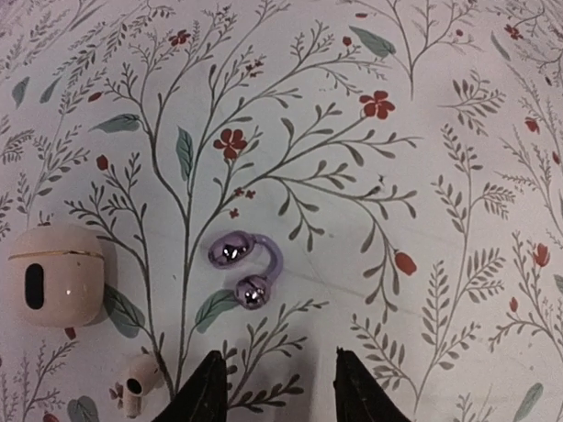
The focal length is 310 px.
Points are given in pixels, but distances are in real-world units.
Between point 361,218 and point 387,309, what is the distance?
0.129 ft

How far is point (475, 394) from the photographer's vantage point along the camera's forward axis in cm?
10.2

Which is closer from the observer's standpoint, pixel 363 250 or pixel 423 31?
pixel 363 250

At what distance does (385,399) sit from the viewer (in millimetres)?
64

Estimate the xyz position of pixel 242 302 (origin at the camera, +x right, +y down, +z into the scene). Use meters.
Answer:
(-0.015, 0.036, 0.119)

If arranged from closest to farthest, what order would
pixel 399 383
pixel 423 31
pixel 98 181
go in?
1. pixel 399 383
2. pixel 98 181
3. pixel 423 31

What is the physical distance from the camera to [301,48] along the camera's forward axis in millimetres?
161

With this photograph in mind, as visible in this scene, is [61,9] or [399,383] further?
[61,9]

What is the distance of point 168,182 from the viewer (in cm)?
13.7

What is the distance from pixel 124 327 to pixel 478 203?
170mm

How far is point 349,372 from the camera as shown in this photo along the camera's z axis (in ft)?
0.254

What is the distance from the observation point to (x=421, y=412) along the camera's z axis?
102mm

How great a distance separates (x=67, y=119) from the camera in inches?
6.01

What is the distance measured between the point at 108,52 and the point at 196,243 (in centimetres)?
14.9

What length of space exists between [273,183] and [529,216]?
0.132 metres

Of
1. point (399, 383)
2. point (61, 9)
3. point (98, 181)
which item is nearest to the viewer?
point (399, 383)

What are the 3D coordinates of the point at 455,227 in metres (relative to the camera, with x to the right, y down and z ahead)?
(0.078, 0.007, 0.126)

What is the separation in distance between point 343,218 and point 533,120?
143 mm

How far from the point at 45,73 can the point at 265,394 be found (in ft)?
0.809

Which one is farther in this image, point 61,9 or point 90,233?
point 61,9

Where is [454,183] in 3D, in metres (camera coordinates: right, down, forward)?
(0.082, -0.013, 0.133)

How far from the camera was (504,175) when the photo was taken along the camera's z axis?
133 millimetres

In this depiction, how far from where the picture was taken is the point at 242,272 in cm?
12.3
